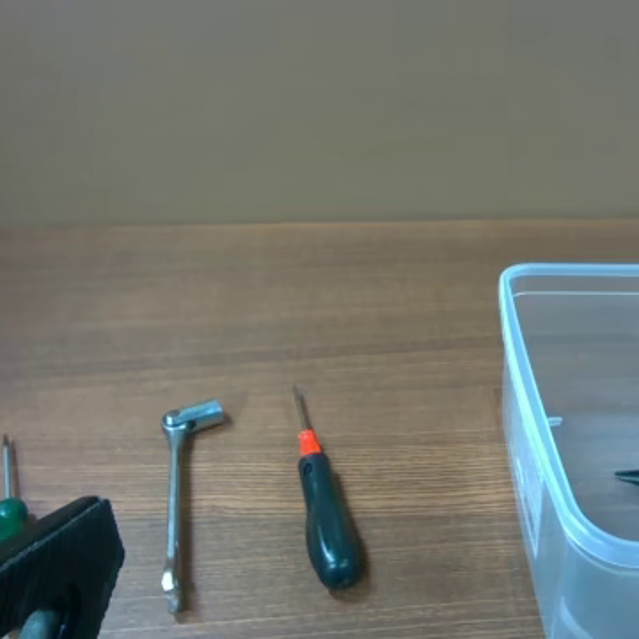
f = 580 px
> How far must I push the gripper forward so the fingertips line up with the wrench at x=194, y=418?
8.5 inches.
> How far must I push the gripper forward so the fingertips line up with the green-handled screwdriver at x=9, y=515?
5.5 inches.
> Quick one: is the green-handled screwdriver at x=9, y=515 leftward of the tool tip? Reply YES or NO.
YES.
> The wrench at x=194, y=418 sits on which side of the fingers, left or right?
Left.
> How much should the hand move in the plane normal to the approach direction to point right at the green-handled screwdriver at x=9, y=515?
Left: 7.5 inches and down: 5.4 inches.
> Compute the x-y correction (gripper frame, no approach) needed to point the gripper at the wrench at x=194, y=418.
Left: 4.8 inches and down: 5.3 inches.
